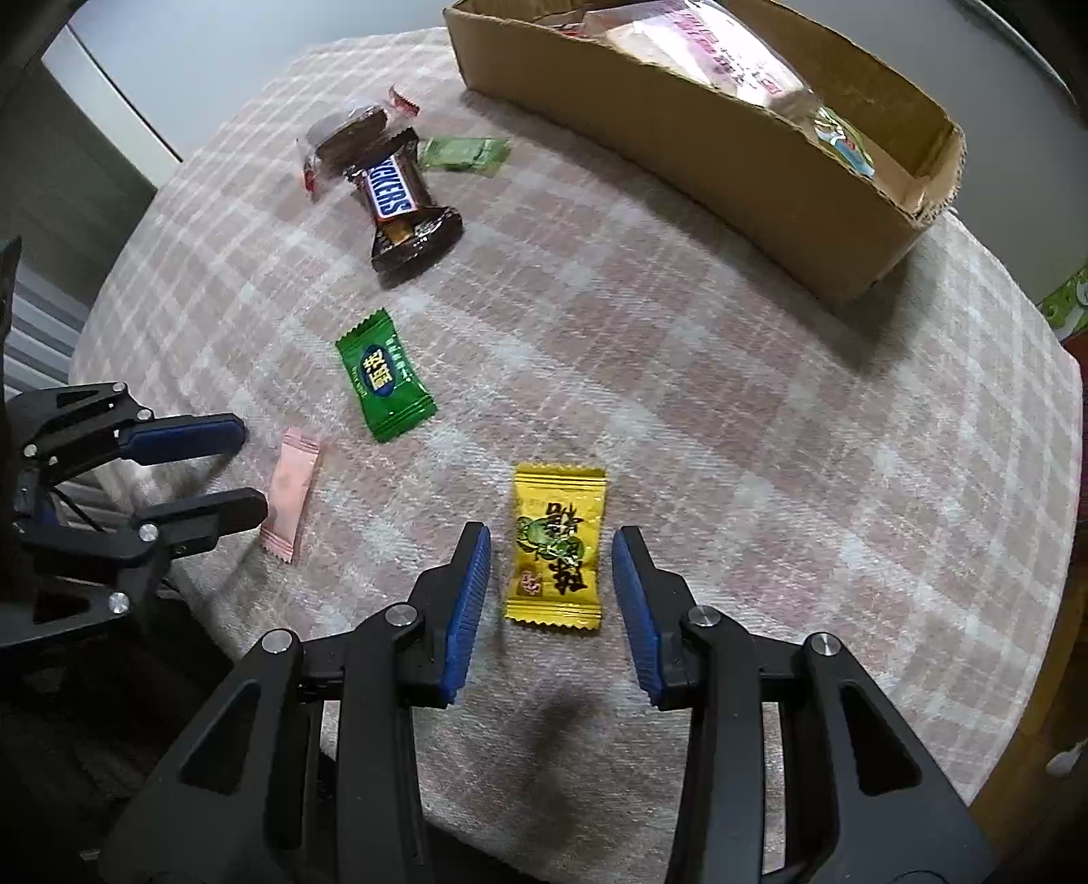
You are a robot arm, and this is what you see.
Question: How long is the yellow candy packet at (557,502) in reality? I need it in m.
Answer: 0.049

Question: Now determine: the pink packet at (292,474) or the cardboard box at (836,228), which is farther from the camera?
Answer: pink packet

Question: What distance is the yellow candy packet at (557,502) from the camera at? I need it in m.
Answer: 0.124

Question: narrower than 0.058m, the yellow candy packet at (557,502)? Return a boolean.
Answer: True

